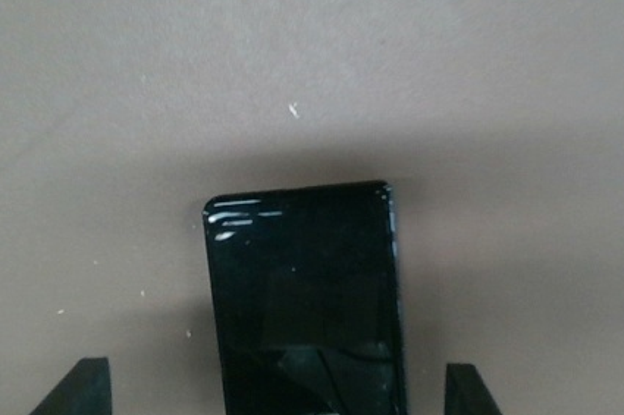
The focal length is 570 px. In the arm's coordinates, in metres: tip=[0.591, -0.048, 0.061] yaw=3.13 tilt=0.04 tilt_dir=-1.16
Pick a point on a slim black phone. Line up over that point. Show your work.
Slim black phone: pixel (310, 351)
Spot straight below the gripper: (293, 316)
Error right in the image ≈ 0.006 m
Error up in the image ≈ -0.014 m
Image right, in the arm's axes = (cos(yaw), sin(yaw)) = (cos(3.13), sin(3.13)) = (-1.000, 0.012)
Image up, in the arm's axes = (-sin(yaw), cos(yaw)) = (-0.012, -1.000)
Move = error right · image right + error up · image up = 0.006 · (-1.000, 0.012) + (-0.014) · (-0.012, -1.000) = (-0.006, 0.014) m
New position = tip + move = (0.591, -0.048) + (-0.006, 0.014) = (0.585, -0.034) m
Distance to move = √((-0.006)² + 0.014²) = 0.015 m
Lined up to begin with (within 0.02 m)? 0.015 < 0.02, so yes
